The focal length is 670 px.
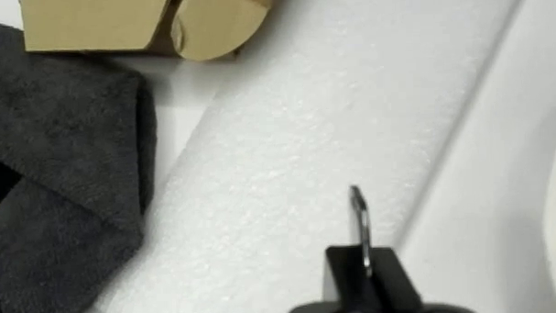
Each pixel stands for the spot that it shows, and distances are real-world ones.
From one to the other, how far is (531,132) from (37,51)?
246 mm

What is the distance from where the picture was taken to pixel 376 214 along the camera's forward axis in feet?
0.929

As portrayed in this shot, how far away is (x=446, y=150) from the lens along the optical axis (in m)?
0.294

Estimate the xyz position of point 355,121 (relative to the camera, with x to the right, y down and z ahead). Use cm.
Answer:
(3.4, -1.5, 30.6)

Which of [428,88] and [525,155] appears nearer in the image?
[525,155]

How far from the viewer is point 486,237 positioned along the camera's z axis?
27.2cm

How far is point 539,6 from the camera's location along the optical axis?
0.317 m

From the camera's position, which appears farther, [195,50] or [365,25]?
[365,25]

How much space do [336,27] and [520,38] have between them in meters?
0.083

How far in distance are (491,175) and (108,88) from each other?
18.3 cm

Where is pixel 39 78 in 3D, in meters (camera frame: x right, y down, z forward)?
(-0.122, -0.040, 0.342)

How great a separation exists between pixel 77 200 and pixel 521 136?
19.2 cm

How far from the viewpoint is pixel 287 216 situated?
0.293 m

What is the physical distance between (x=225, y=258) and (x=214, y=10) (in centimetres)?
11.2

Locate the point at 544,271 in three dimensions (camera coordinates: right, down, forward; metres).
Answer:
(0.101, 0.044, 0.259)

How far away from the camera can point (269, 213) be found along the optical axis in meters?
0.295

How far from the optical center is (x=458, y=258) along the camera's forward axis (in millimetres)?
270

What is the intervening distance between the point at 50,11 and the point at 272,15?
0.115 m

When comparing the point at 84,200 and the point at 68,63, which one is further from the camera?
the point at 68,63

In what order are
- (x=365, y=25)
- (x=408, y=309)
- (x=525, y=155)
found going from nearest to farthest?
(x=408, y=309)
(x=525, y=155)
(x=365, y=25)

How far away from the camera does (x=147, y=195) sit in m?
0.322

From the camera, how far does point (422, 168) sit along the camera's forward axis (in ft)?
0.947

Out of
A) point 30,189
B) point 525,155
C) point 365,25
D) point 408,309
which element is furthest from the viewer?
point 365,25
